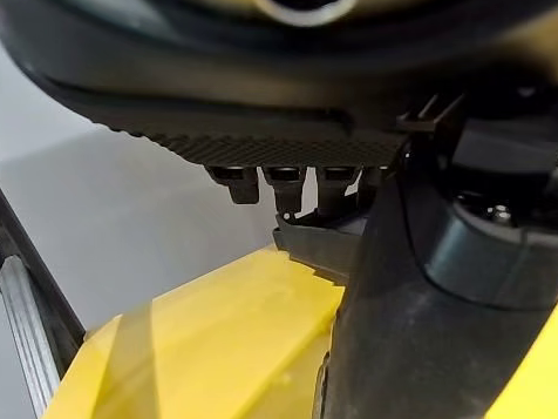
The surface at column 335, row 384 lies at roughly 77 millimeters from the camera.
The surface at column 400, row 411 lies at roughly 67 millimeters from the camera.
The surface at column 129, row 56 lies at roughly 57 millimeters from the camera.
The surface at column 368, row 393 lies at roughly 69 millimeters from the camera.
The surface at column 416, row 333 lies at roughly 59 millimeters from the camera.
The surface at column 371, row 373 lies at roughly 66 millimeters from the camera.
